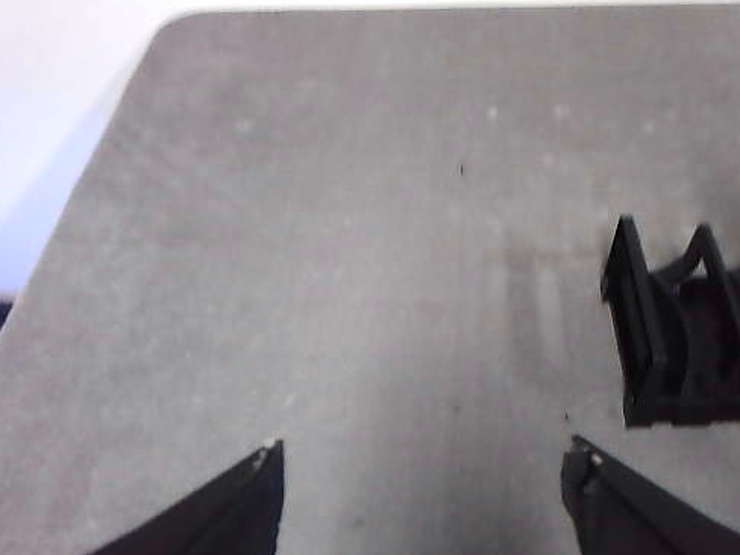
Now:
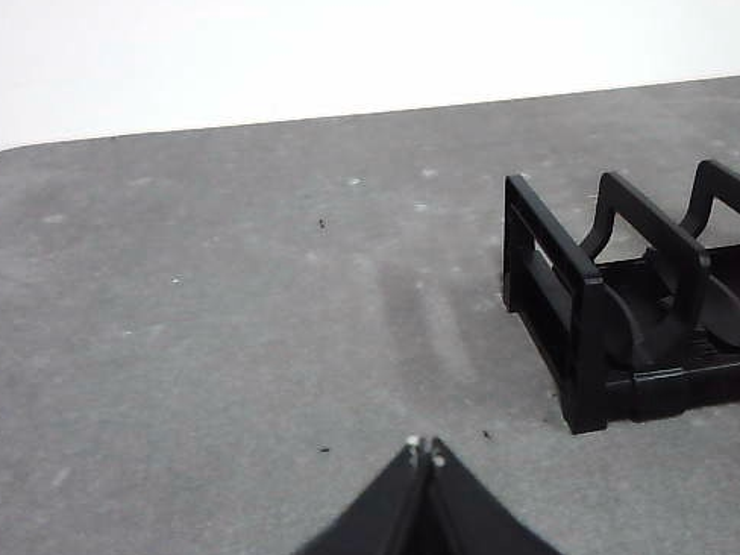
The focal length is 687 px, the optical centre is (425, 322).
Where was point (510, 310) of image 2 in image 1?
[603, 301]
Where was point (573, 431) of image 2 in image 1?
[627, 425]
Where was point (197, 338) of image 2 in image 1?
[368, 289]
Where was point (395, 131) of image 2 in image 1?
[536, 40]
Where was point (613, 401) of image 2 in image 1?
[660, 411]
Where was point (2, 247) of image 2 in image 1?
[209, 156]
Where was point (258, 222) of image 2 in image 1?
[410, 158]
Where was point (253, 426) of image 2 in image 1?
[410, 381]
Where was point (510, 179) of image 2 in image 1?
[624, 217]
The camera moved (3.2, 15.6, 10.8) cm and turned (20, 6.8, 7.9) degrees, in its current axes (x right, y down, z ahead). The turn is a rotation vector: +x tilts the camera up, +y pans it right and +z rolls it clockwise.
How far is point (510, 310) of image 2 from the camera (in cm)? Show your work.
Same point in image 1: (603, 301)
Lens distortion: small
With the camera's turn undone = (603, 301) rotated by (-20, -6.8, -7.9) degrees = (536, 526)
Disparity in y = 526 − 310 = 216 px
Pixels from centre = 526 − 322 = 204 px
Depth = (focal length × move down − pixels from centre × move ahead) / disparity = (687 × 15.6 − 204 × 10.8) / 216 = (10717.2 − 2203.2) / 216 = 8514 / 216 = 39.4 cm
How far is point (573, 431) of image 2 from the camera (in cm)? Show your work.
Same point in image 1: (627, 425)
Lens distortion: small
With the camera's turn undone = (627, 425) rotated by (-20, -6.8, -7.9) degrees = (589, 660)
Disparity in y = 660 − 431 = 229 px
Pixels from centre = 660 − 322 = 338 px
Depth = (focal length × move down − pixels from centre × move ahead) / disparity = (687 × 15.6 − 338 × 10.8) / 229 = (10717.2 − 3650.4) / 229 = 7066.8 / 229 = 30.9 cm
